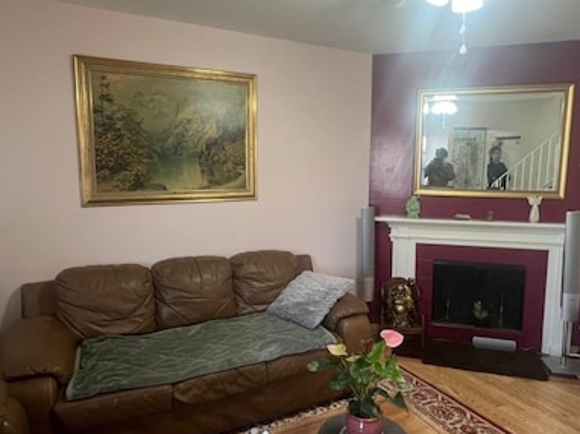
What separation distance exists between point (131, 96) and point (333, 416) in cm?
234

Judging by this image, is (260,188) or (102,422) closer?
(102,422)

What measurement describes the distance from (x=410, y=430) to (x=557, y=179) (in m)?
2.49

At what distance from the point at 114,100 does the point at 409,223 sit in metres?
2.44

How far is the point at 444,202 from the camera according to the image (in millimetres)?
3608

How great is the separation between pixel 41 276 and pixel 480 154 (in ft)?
11.0

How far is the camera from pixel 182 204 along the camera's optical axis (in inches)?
124

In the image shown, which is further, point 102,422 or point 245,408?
point 245,408

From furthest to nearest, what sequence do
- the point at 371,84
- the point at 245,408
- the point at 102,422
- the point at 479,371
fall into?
the point at 371,84, the point at 479,371, the point at 245,408, the point at 102,422

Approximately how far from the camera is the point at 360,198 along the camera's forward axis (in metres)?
3.87

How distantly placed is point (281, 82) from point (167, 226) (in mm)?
1439

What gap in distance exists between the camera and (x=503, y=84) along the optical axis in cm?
334

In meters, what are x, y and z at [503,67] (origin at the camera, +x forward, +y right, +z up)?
(3.33, 1.70, 1.19)

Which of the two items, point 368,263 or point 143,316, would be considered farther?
point 368,263

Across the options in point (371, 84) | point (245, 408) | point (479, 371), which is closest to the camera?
point (245, 408)

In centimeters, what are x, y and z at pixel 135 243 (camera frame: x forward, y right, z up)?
(304, -109, -19)

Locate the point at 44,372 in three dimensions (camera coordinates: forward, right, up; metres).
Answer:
(2.01, -1.14, -0.72)

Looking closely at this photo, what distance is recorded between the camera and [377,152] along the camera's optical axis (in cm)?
381

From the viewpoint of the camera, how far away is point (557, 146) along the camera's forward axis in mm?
3245

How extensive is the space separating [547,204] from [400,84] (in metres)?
1.56

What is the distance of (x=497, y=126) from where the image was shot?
338 centimetres

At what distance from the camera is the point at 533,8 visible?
2502 millimetres

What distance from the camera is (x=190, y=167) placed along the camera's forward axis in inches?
124
